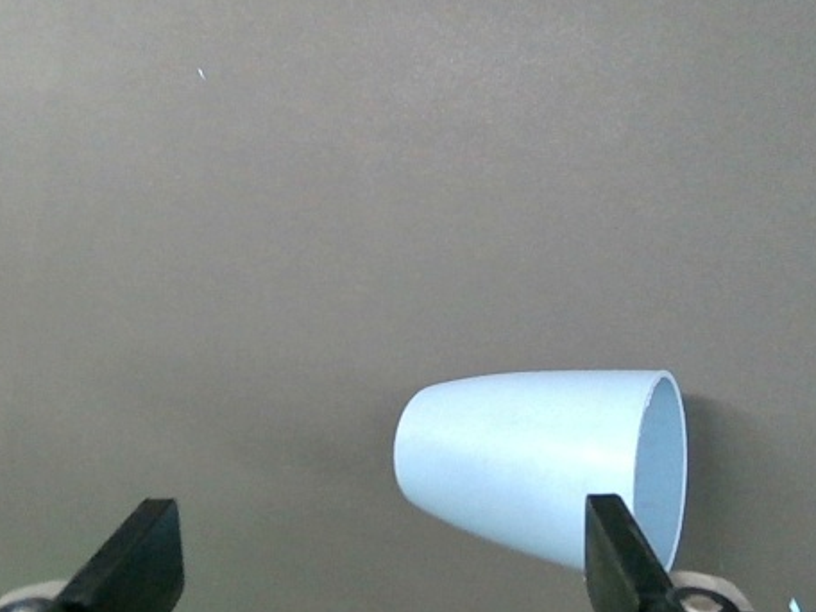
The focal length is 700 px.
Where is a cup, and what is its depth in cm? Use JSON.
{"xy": [501, 455], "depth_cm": 25.9}
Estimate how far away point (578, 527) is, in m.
0.24
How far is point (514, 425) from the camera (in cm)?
26.3
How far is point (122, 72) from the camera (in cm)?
45.8
